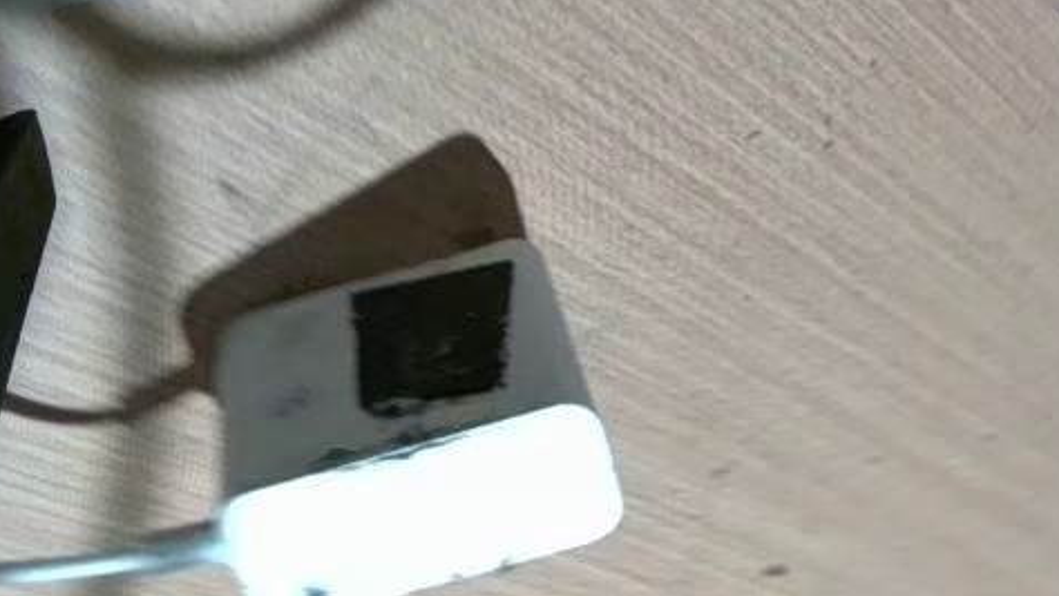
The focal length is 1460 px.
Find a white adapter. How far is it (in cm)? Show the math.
Position in the image: (416, 443)
Opposite edges: (225, 482), (583, 384)
Size in the image = sqrt((583 - 225)^2 + (482 - 384)^2) = 371 px
Actual size: about 5.3 cm
Depth = focal length * actual size / size in the image = 1460 * 5.3 / 371 = 20.9 cm
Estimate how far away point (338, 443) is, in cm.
21.1
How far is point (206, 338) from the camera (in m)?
0.237
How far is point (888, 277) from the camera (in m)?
0.322
